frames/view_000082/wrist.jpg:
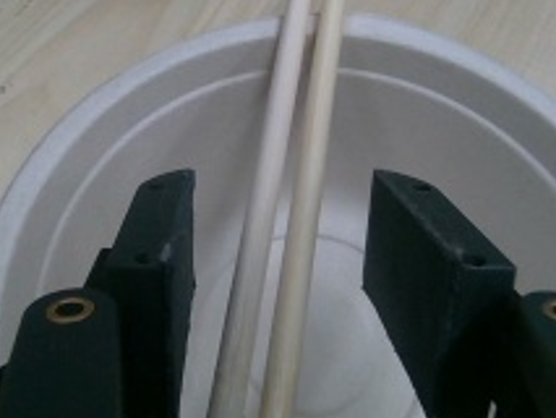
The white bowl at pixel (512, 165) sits thirteen centimetres from the camera.
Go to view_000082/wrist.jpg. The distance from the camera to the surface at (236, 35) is thirteen centimetres.
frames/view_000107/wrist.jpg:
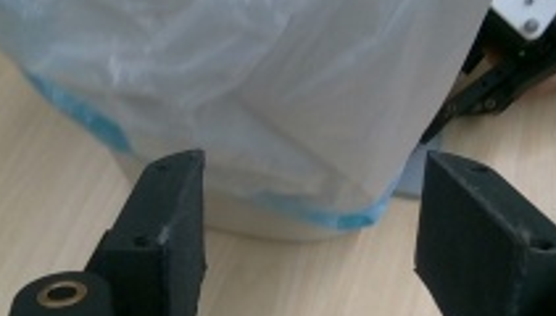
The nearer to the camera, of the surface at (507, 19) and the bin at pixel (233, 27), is the bin at pixel (233, 27).
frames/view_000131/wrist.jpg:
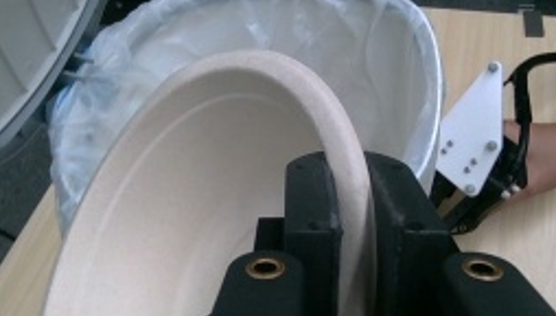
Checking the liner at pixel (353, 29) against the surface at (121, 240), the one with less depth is the surface at (121, 240).
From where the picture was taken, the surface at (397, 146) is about thirty-seven centimetres away.
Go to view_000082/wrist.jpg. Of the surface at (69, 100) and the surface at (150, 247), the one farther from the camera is the surface at (69, 100).
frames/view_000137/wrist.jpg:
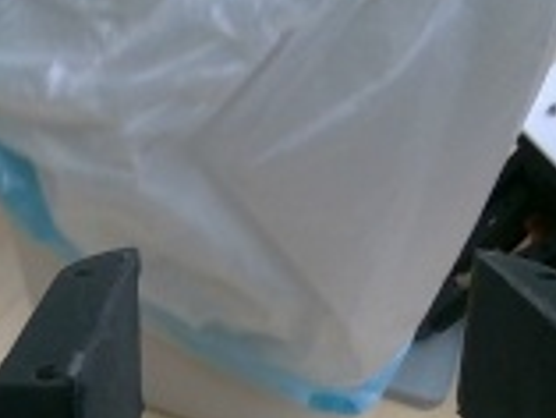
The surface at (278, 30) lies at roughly eighteen centimetres from the camera.
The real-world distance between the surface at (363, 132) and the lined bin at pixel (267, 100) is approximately three centimetres.
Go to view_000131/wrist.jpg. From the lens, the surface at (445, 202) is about thirty-nine centimetres away.
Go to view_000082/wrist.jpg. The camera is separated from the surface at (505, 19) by twenty centimetres.
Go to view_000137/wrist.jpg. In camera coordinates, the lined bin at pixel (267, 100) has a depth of eighteen centimetres.
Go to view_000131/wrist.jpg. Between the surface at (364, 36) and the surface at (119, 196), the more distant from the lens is the surface at (364, 36).
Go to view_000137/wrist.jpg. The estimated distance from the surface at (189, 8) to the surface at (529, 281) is eleven centimetres.
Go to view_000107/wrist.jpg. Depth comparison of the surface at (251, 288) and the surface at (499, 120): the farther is the surface at (499, 120).
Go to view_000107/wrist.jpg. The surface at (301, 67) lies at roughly seventeen centimetres from the camera.
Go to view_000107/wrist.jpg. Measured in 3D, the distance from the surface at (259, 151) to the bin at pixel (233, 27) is six centimetres.
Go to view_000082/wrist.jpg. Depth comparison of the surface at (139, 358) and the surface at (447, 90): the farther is the surface at (447, 90).
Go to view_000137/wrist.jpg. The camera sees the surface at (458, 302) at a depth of thirty-seven centimetres.
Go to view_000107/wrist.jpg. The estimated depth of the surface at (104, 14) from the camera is seventeen centimetres.
